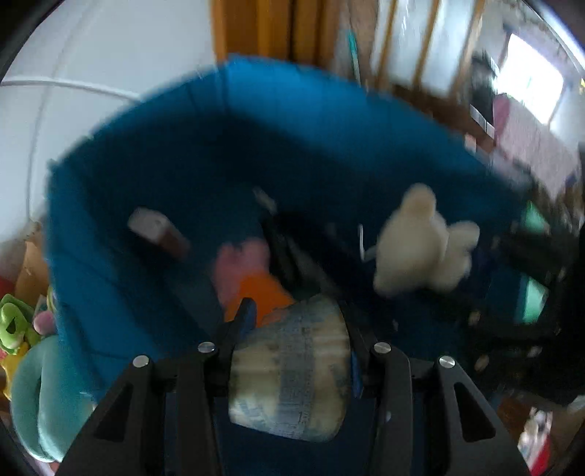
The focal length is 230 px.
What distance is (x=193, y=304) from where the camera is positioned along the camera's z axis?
1.274 feet

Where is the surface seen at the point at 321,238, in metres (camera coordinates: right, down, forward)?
(0.060, -0.016, 0.446)

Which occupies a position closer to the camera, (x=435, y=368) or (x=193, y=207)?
(x=435, y=368)

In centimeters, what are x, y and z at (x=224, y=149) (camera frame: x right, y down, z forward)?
(-15.4, -22.4, 47.3)

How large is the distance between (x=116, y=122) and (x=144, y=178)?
13.2 centimetres

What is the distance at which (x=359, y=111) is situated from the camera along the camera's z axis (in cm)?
25.3

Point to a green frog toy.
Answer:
(13, 326)

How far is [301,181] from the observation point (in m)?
0.424

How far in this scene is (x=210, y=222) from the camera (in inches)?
18.70

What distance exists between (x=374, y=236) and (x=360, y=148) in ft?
0.522

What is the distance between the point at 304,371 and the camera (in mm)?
79

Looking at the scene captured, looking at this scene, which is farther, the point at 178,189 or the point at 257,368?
the point at 178,189

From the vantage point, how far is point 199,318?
1.236 feet

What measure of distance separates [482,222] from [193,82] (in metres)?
0.525

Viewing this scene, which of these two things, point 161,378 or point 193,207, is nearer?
point 161,378

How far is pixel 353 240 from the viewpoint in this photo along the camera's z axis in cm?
42.1

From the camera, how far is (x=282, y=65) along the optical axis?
0.276m

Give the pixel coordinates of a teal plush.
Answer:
(40, 395)

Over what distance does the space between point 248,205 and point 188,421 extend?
482 millimetres
